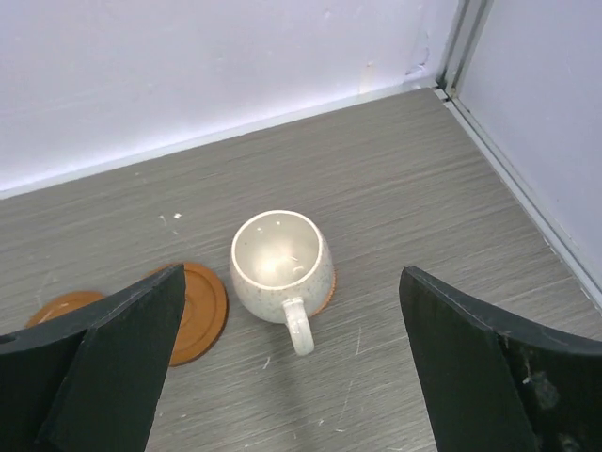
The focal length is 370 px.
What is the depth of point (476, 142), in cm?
48.5
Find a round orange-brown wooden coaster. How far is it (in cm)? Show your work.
Position in the image: (70, 301)
Endpoints: (31, 317), (95, 292)
Span in pixels = √((95 - 31)² + (317 - 292)²) = 69 px
True span ≈ 6.9 cm
Distance from the camera = focal length × true span / span in pixels = 370 × 6.9 / 69 = 37.0 cm
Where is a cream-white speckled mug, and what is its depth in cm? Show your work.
Position in the image: (280, 259)
Endpoints: (239, 229), (324, 305)
Span in pixels = √((324 - 239)² + (305 - 229)²) = 114 px
True span ≈ 10.1 cm
Distance from the camera = focal length × true span / span in pixels = 370 × 10.1 / 114 = 32.8 cm
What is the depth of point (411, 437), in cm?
31.6
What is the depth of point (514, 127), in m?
0.469
